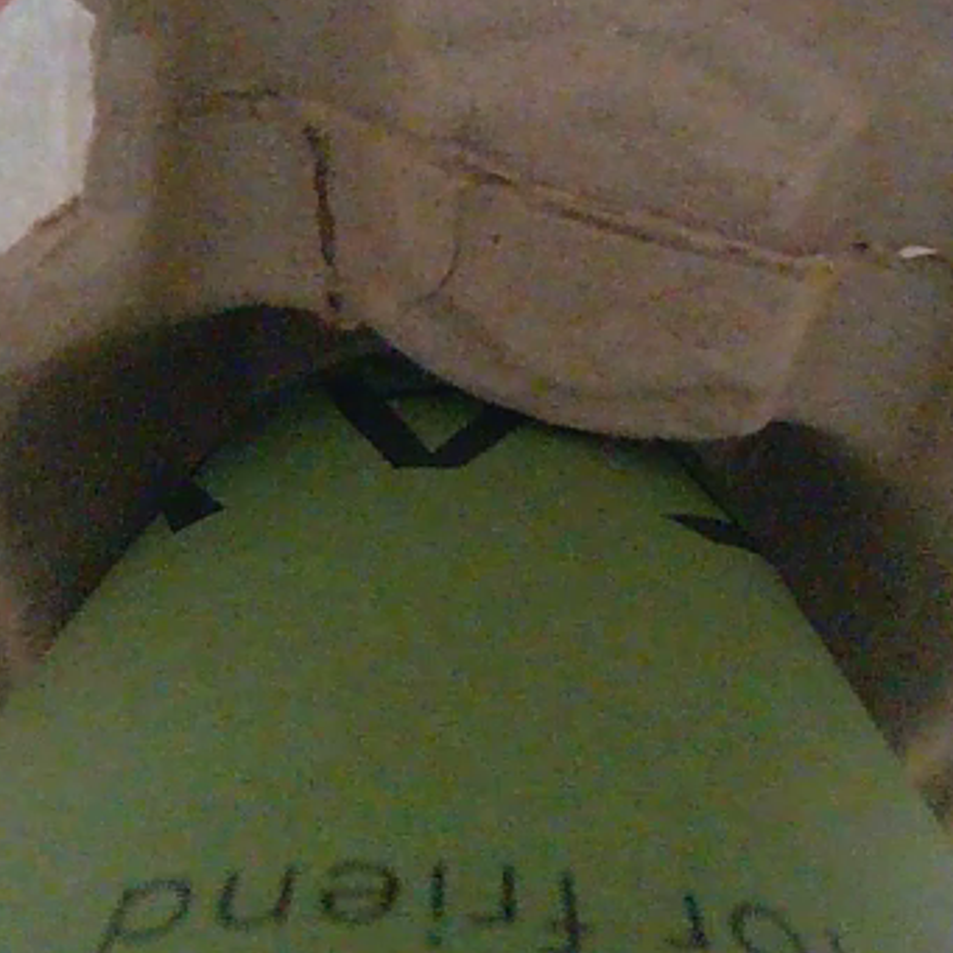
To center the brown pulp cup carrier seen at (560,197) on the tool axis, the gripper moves 0 cm right and 5 cm up.
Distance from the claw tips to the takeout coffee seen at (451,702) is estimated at 3 cm.
